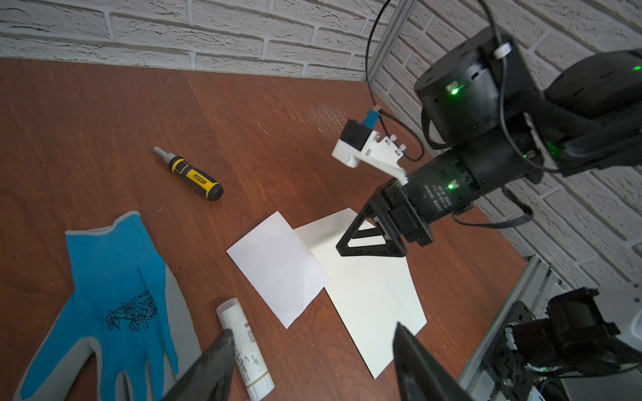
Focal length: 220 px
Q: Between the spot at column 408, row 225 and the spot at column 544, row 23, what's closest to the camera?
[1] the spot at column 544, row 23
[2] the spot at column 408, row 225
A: 2
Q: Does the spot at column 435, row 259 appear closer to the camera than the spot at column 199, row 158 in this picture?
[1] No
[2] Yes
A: 1
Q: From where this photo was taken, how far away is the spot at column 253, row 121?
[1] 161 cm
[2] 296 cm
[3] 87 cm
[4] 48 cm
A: 4
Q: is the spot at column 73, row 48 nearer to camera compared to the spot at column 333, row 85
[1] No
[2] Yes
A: 2
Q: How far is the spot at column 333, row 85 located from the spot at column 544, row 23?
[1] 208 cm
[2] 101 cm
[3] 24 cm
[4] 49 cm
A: 4
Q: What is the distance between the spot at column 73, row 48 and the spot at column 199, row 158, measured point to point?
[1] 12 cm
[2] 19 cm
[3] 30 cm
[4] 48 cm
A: 3
